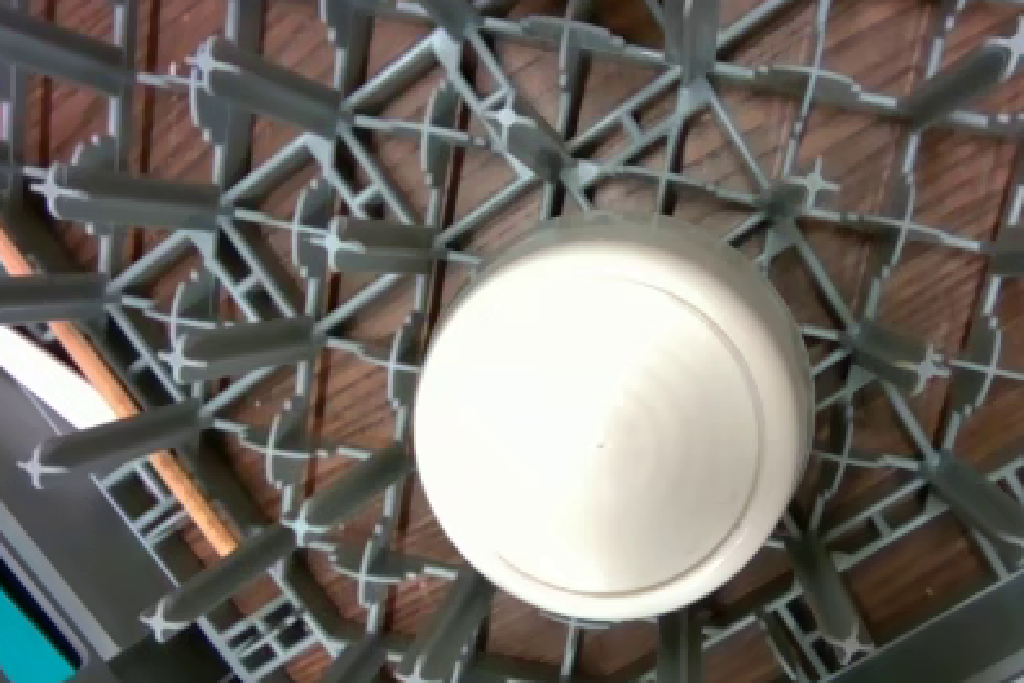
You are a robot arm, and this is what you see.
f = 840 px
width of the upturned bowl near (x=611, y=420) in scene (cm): 9.9
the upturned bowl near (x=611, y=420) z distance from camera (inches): 8.0
